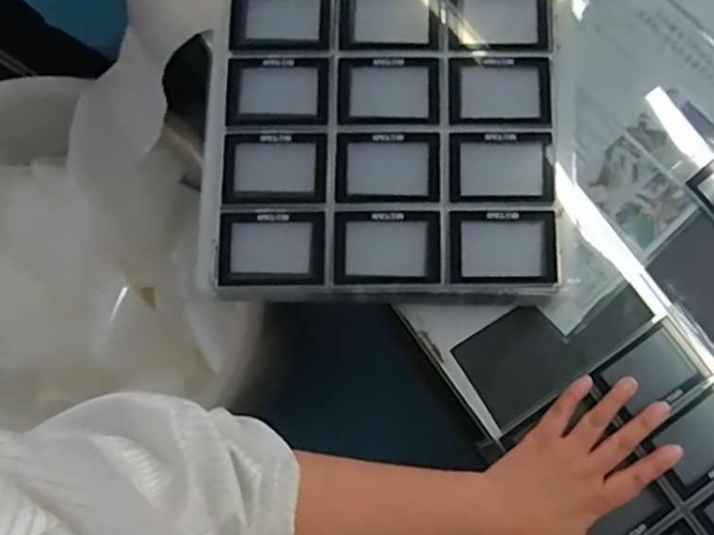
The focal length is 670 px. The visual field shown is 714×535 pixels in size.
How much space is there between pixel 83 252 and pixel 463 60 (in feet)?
2.197

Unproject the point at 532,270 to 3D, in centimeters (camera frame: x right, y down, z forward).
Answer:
(14.1, 0.3, 52.7)

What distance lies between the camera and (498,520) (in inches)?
18.15

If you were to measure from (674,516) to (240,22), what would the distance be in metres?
0.546

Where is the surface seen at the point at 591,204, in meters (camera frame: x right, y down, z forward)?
(0.209, -0.056, 0.585)

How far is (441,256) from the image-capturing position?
53.8 centimetres

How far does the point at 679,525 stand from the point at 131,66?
2.490 feet

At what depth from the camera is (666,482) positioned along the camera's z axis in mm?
510

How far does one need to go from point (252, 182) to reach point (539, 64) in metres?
0.258

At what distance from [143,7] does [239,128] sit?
24.4 centimetres

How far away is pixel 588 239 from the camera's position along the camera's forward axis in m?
0.574

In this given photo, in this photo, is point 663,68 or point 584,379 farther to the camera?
point 663,68

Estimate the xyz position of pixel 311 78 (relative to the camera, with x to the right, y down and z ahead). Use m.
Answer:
(-0.035, -0.157, 0.593)

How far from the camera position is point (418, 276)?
1.767 ft

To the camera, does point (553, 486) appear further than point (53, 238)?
No

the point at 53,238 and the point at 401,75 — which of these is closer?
the point at 401,75

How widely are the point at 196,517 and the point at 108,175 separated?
29.83 inches

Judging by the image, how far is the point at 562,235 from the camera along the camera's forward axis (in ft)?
1.756

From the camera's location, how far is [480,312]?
57.5cm

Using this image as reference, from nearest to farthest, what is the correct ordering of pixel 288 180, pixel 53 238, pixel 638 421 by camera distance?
pixel 638 421
pixel 288 180
pixel 53 238

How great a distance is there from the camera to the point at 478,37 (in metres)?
0.584

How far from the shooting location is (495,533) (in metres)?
0.463

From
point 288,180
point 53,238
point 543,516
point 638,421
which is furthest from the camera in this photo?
point 53,238
